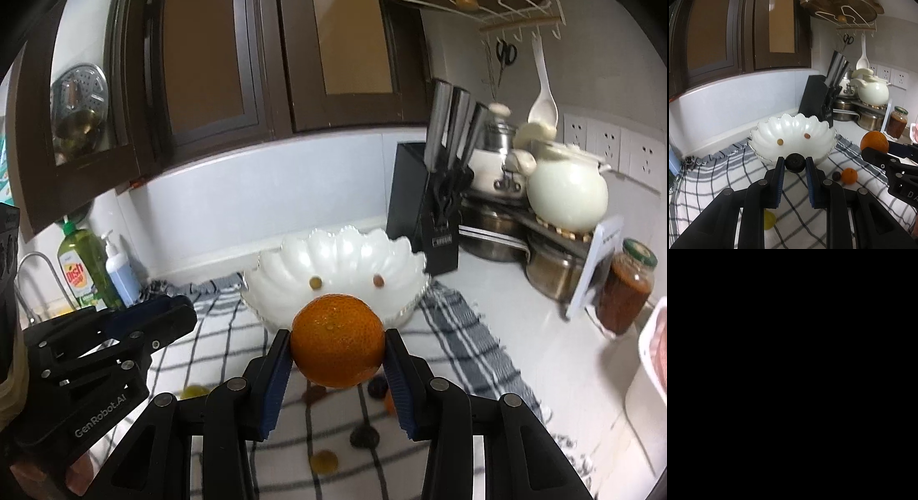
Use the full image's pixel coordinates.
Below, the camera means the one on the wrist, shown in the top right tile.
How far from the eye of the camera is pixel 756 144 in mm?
359

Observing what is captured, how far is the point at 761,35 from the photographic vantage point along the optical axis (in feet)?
1.313

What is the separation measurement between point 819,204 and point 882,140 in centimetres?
12.1

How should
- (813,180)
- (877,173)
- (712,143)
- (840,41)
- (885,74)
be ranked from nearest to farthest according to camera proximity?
(813,180), (877,173), (712,143), (885,74), (840,41)

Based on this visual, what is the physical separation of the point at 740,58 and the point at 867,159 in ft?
1.846

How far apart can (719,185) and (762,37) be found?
23.21 inches

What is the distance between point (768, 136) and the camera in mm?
436

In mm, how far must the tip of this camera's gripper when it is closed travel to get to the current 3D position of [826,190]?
66

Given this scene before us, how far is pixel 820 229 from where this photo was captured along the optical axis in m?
0.165

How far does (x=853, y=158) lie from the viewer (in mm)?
345

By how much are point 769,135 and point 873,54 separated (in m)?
0.691

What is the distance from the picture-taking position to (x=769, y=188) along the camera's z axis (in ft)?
0.226

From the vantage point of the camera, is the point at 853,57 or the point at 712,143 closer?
the point at 712,143

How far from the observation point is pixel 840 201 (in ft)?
0.167

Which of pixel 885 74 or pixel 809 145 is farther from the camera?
pixel 885 74

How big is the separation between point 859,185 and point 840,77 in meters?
0.376

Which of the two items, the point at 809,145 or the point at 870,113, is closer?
the point at 809,145

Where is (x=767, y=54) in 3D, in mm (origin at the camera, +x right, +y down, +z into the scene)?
(-117, -321, 464)

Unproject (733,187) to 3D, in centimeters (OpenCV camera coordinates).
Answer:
(-16.7, 17.0, 25.9)

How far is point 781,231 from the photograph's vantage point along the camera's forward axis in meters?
0.165

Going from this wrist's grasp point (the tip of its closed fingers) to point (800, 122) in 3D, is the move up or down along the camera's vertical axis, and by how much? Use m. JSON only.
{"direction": "up", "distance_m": 0.049}

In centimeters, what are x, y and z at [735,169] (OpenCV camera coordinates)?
(-18.4, 13.8, 31.7)

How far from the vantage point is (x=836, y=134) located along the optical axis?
46.6 centimetres

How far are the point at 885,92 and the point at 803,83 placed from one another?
0.405 m

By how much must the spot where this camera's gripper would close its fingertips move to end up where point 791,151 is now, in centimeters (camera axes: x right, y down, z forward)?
(-0.9, 4.9, 25.4)

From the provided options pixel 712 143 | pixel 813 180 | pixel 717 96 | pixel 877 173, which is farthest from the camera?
pixel 712 143

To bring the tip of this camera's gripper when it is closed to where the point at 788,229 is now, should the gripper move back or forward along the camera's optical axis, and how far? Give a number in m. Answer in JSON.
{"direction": "forward", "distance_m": 0.040}
